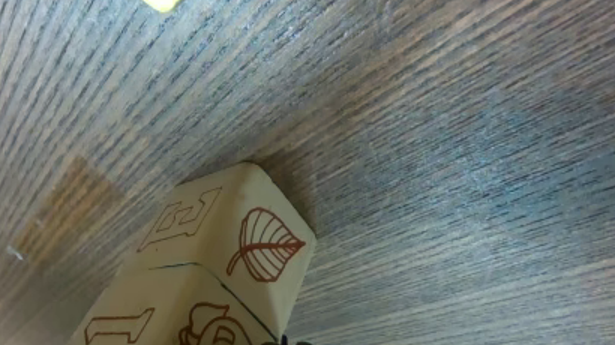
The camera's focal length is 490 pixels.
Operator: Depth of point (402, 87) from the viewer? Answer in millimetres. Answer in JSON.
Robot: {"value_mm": 89}
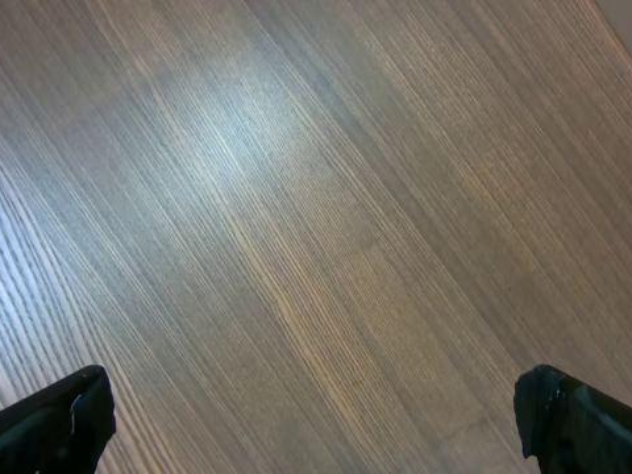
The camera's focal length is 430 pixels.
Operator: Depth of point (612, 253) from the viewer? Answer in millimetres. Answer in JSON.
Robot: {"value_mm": 355}
